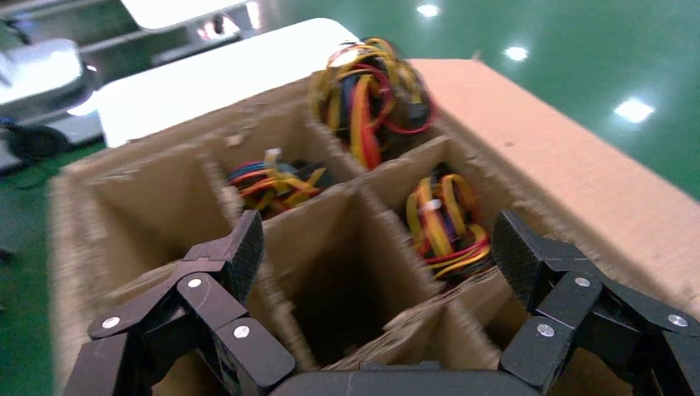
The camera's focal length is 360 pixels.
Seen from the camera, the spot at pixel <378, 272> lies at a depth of 27.5 centimeters.
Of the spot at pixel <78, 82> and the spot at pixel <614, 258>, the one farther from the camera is the spot at pixel <78, 82>.
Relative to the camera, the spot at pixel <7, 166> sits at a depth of 144.9 centimeters.
